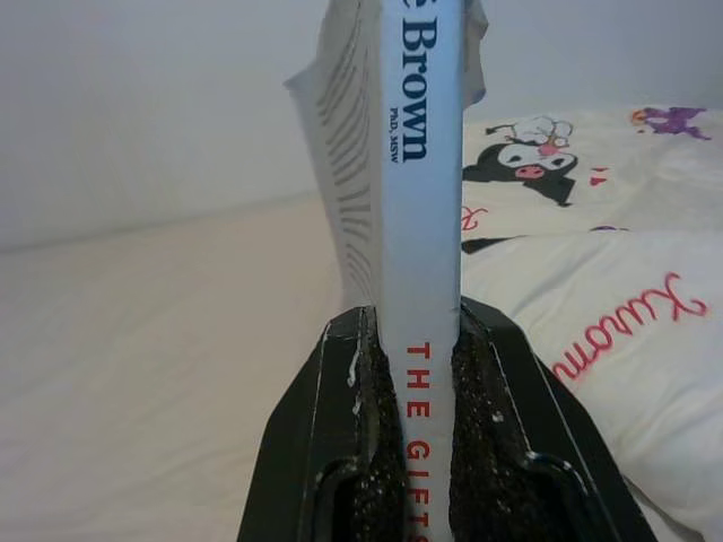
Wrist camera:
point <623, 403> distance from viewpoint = 31.6cm
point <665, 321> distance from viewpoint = 34.0cm
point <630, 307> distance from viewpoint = 35.7cm
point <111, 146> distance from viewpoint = 83.8cm
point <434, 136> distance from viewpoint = 7.2cm
